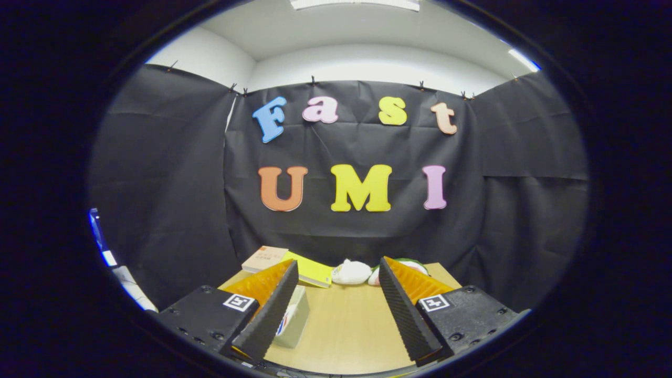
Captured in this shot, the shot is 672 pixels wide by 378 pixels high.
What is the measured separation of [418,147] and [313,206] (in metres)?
0.760

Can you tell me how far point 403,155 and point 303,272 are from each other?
2.931ft

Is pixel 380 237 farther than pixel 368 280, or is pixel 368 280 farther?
pixel 380 237

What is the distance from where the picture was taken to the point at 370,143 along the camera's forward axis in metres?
0.929

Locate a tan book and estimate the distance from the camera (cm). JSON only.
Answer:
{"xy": [264, 259], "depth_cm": 66.3}

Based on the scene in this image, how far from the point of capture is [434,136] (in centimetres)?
92.9

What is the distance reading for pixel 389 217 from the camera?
93.4 cm

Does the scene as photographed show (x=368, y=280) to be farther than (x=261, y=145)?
No

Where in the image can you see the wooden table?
(352,325)

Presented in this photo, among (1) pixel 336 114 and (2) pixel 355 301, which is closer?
(2) pixel 355 301

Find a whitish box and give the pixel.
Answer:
(294, 320)

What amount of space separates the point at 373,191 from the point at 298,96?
87.9cm

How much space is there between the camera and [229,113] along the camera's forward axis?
91.3 centimetres

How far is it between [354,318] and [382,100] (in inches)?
52.55

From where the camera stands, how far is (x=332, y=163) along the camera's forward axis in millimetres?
942

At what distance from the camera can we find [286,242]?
0.954m

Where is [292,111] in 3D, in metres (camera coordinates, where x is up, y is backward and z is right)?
(0.616, -0.943, -0.317)

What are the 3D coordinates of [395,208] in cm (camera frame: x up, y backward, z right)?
(-9.8, -93.6, 31.4)

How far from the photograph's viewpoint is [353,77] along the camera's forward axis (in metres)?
0.953

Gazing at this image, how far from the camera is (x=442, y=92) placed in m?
0.930

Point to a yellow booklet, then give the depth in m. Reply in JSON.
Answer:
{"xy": [311, 271], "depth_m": 0.688}
